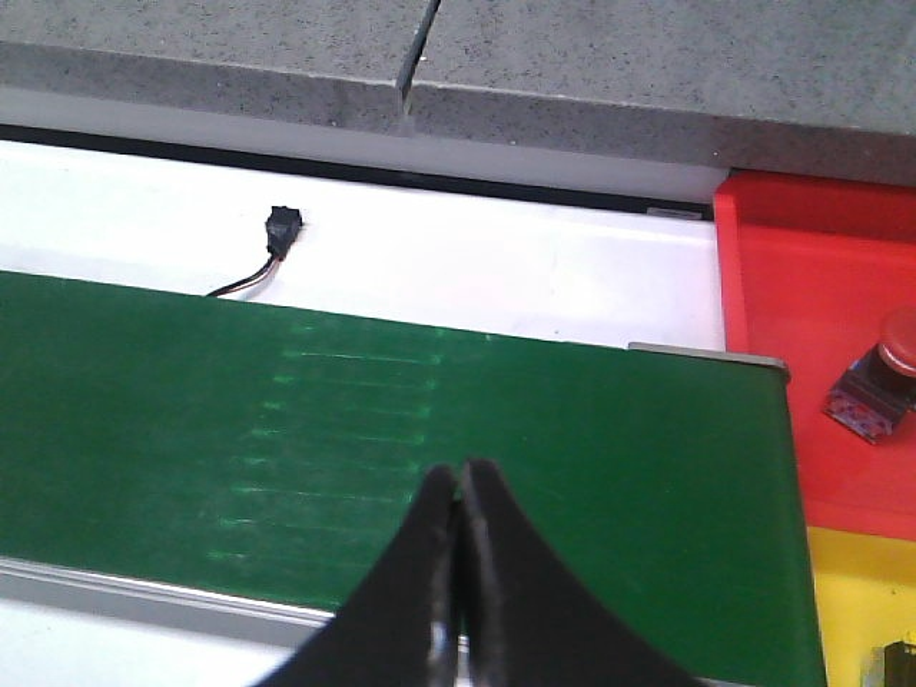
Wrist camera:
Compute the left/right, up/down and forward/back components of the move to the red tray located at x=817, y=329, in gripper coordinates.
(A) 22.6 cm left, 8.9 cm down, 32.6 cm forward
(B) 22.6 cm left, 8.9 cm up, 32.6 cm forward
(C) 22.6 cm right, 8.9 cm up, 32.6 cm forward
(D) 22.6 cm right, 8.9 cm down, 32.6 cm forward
D
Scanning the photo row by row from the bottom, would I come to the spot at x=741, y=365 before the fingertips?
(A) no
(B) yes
A
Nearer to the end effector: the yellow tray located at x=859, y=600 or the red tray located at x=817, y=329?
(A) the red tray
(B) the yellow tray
B
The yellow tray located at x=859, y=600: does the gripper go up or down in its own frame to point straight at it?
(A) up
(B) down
B
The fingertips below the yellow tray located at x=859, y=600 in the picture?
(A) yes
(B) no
B
